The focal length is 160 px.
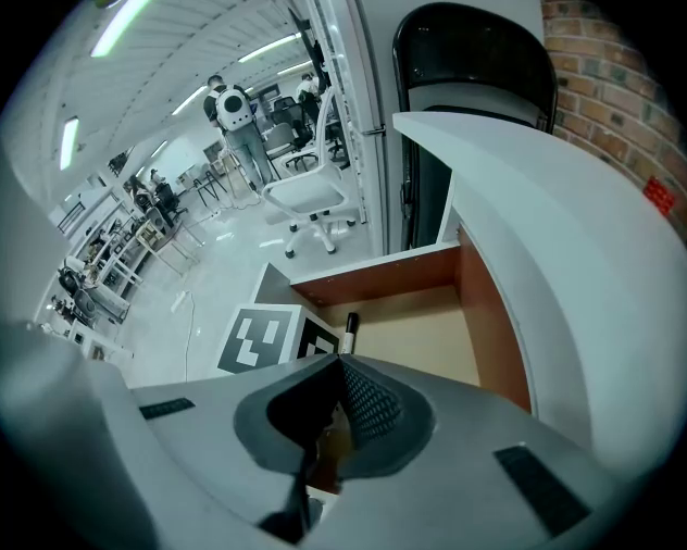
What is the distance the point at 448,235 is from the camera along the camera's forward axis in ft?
0.622

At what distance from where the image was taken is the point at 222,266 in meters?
1.326

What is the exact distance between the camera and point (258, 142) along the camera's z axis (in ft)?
5.089

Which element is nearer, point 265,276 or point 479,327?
point 479,327

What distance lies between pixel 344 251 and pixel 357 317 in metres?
0.779

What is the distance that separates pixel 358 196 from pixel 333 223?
30.2cm

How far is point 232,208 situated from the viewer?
2064 mm

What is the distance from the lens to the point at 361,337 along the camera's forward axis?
0.278 metres

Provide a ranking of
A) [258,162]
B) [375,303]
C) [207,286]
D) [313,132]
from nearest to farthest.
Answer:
[375,303], [207,286], [258,162], [313,132]

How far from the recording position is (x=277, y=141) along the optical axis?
1.643m

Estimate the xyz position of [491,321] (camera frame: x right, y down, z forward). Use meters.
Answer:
(0.154, 0.048, 0.133)

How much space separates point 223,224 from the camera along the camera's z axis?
1.839 meters

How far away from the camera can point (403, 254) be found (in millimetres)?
214

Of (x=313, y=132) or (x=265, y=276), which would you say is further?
(x=313, y=132)

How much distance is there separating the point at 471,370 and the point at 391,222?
467 millimetres

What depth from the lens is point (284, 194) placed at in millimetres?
706

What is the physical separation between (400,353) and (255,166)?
8.198 feet

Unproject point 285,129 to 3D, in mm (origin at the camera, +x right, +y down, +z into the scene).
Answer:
(-729, -1830, 1596)

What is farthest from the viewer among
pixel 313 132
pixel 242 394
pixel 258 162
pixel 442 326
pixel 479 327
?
pixel 313 132

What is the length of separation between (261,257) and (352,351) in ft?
3.966

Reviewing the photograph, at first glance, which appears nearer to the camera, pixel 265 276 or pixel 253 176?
pixel 265 276

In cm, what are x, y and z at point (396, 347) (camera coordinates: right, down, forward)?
(8.5, 11.7, 24.6)

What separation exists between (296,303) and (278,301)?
0.147ft
